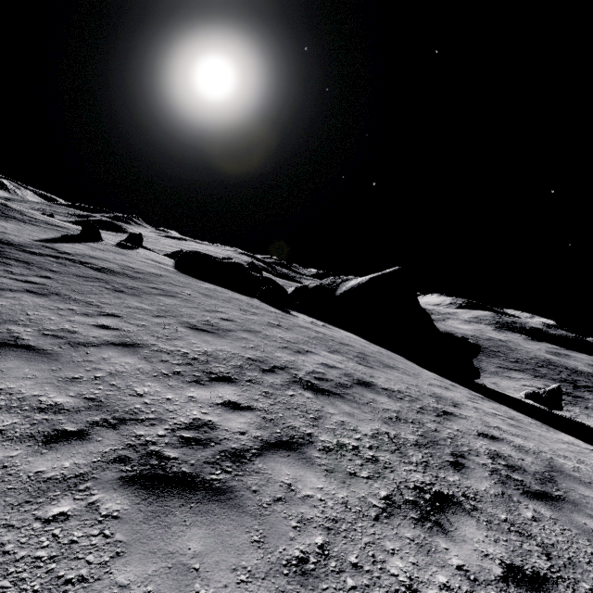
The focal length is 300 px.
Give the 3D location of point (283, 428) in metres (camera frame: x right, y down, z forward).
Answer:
(-0.20, 2.13, 4.79)

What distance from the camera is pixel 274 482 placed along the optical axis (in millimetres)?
3559

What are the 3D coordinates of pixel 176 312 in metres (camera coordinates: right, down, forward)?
(-3.97, 0.54, 9.82)

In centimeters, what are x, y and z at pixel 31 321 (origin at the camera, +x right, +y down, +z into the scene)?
(-556, 53, 621)

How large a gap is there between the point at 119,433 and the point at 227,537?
191cm

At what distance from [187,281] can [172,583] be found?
15.6 meters

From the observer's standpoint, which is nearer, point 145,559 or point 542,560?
point 145,559

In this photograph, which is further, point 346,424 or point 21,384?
point 346,424

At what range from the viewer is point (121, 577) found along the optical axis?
2213 millimetres

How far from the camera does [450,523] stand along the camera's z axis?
12.0 ft

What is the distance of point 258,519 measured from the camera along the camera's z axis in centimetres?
299

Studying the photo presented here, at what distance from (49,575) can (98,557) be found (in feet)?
0.97

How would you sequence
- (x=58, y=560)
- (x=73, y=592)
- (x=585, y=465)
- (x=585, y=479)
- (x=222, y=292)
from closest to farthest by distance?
(x=73, y=592) < (x=58, y=560) < (x=585, y=479) < (x=585, y=465) < (x=222, y=292)

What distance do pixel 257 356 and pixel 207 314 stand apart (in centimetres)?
367

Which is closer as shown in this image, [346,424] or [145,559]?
[145,559]

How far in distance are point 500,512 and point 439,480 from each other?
802mm

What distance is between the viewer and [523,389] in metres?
39.1

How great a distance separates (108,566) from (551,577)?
4469 mm

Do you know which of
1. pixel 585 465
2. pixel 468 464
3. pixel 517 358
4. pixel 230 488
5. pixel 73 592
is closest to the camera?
pixel 73 592

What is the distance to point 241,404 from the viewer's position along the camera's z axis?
5.19 m

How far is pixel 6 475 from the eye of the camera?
2.76 meters

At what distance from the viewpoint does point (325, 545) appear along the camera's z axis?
291 centimetres

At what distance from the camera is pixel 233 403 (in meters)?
5.15
